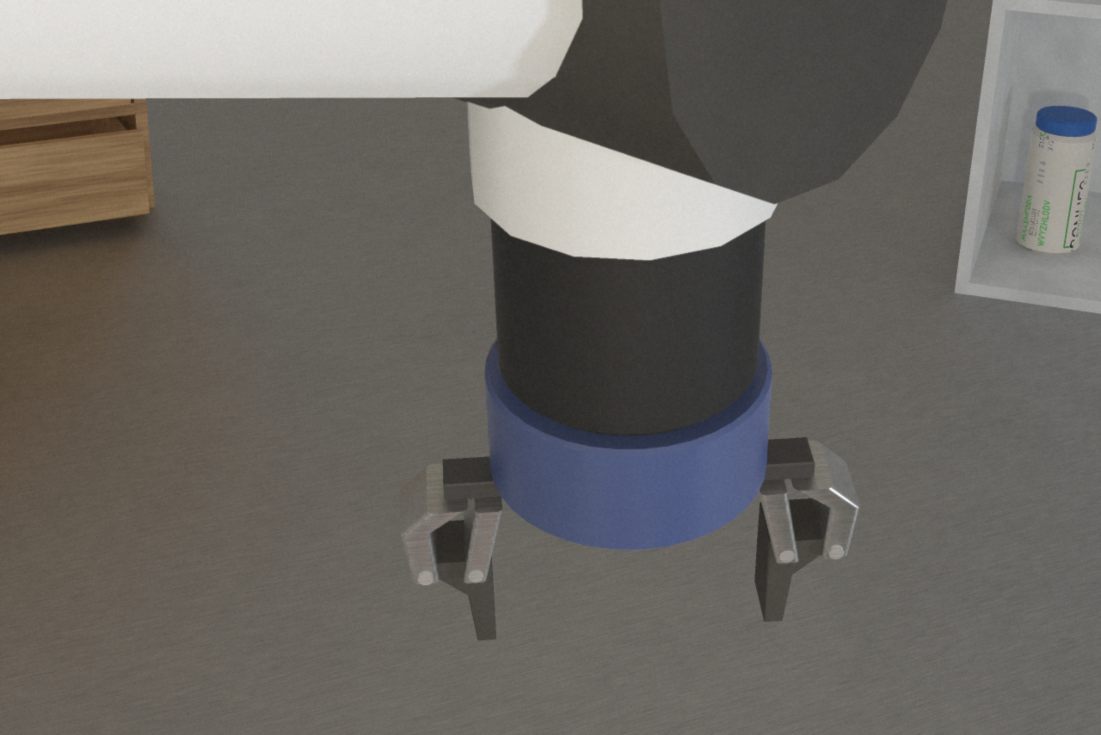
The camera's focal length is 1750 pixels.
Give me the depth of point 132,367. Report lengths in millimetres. About 1523 millimetres.
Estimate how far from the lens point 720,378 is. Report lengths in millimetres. Maybe 465 millimetres.
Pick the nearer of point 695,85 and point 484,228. That's point 695,85.
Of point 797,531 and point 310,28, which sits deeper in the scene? Point 797,531 sits farther back.
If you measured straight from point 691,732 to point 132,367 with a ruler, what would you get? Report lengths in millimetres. It's about 671 millimetres.
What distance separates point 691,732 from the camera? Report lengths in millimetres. Somewhere near 1080 millimetres.
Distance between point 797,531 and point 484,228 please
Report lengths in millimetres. The distance is about 1331 millimetres.
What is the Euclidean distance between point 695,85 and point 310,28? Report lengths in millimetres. Around 85 millimetres, point to point.
